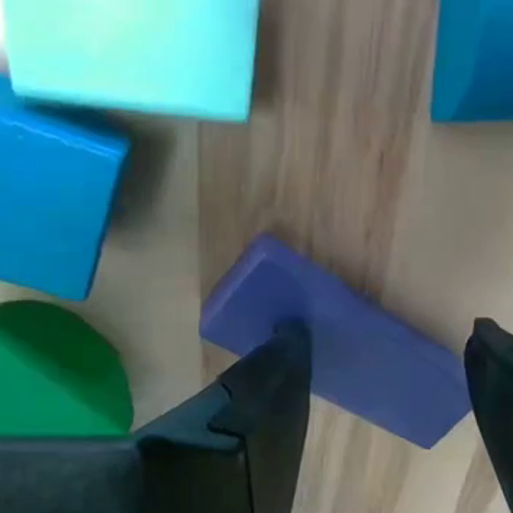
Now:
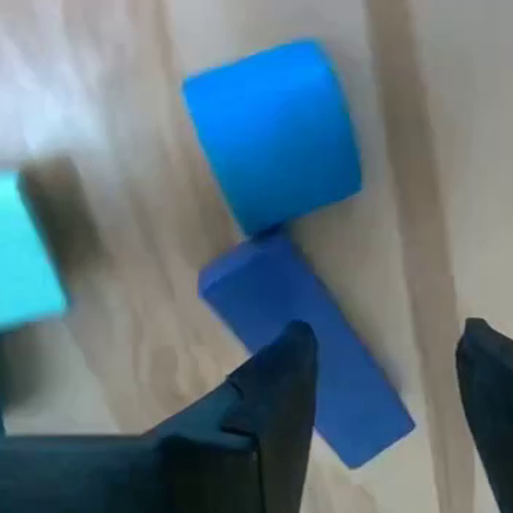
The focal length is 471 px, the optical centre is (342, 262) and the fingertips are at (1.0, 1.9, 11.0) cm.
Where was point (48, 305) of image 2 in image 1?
[231, 106]
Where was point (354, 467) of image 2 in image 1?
[423, 446]
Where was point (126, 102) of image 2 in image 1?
out of view
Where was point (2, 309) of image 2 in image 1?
[174, 90]
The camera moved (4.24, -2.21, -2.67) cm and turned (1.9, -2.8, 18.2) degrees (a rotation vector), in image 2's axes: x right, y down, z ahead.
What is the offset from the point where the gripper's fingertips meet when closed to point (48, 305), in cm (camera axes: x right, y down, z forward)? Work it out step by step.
Same point in image 1: (231, 106)
Lens distortion: small
Corrected for the turn = (231, 106) rotated by (-1.9, 2.8, -18.2) degrees = (216, 163)
Shift in x = 216 - 48 = 168 px
Pixels from centre = 216 - 342 = -126 px
Depth = (focal length * move right - pixels from centre * move ahead) / shift = (471 * 4.24 - (-126) * (-2.67)) / 168 = (1997.04 - 336.42) / 168 = 1660.62 / 168 = 9.9 cm
Right of the camera = (x - centre x) * depth / focal length = (48 - 342) * 9.9 / 471 = -6.2 cm
Down from the camera = (y - centre y) * depth / focal length = (305 - 262) * 9.9 / 471 = 0.9 cm
Offset = (right, down, depth) - fingertips = (-6.2, 0.9, 9.9) - (1.0, 1.9, 11.0) = (-7.2, -1.0, -1.1) cm
If I closed now, would that point be between the fingertips? no
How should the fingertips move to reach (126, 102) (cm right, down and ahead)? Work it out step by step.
Same point in image 1: out of view, so can't triangulate
Depth ~ 10.1 cm
Right of the camera = (x - centre x) * depth / focal length = (126 - 342) * 10.1 / 471 = -4.6 cm
Down from the camera = (y - centre y) * depth / focal length = (102 - 262) * 10.1 / 471 = -3.4 cm
Offset = (right, down, depth) - fingertips = (-4.6, -3.4, 10.1) - (1.0, 1.9, 11.0) = (-5.6, -5.3, -0.9) cm
If I closed now, would that point be between the fingertips? no
